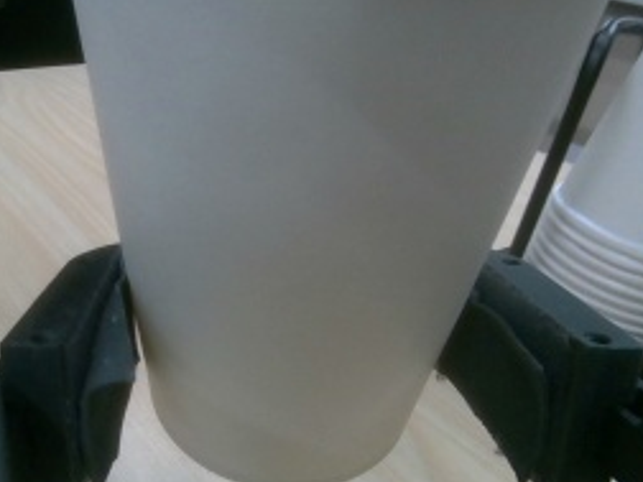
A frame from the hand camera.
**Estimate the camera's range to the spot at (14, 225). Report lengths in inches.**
10.4 in

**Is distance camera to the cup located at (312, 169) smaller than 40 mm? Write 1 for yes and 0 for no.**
0

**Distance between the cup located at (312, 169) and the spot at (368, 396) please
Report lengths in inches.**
1.6 in

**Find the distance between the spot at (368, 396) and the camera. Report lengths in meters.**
0.079 m

